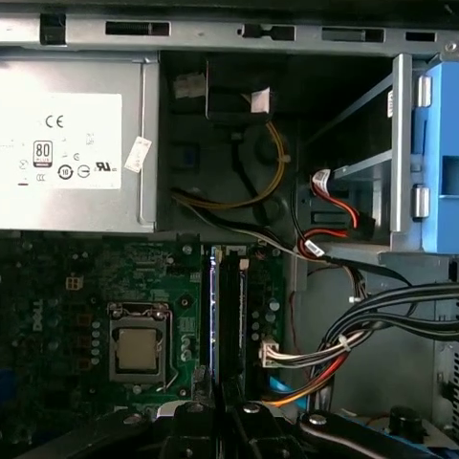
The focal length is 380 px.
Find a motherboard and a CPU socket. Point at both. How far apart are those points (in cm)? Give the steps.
Motherboard: pixel (102, 325), depth ~ 31.0 cm
CPU socket: pixel (139, 324), depth ~ 30.6 cm
Offset in the image plane ~ 3.0 cm
Depth offset = 31.0 - 30.6 = 0.4 cm
Straight-line distance = sqrt(offset in the image plane**2 + depth offset**2) = sqrt(3.0**2 + 0.4**2) = 3.0 cm
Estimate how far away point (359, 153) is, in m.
0.22
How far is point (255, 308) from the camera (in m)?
0.30
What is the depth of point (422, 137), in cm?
16.5
